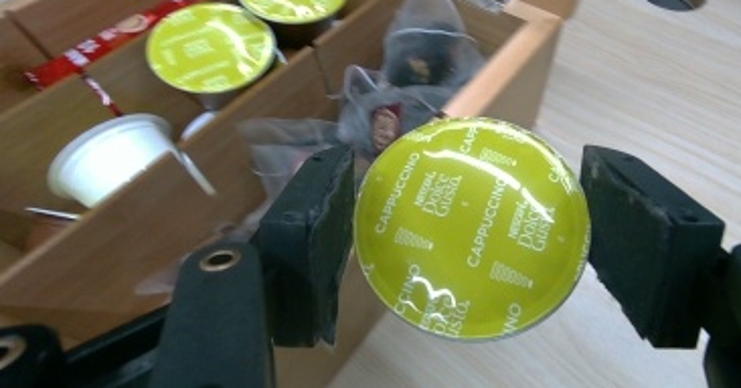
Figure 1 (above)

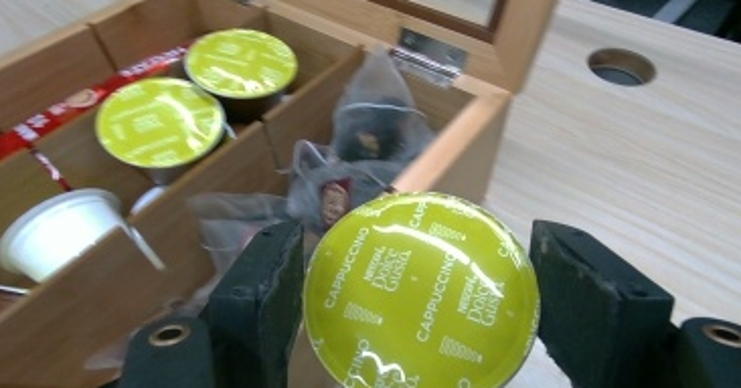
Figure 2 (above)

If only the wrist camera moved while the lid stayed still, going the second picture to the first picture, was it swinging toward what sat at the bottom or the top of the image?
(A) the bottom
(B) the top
A

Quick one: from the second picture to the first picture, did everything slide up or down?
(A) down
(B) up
B

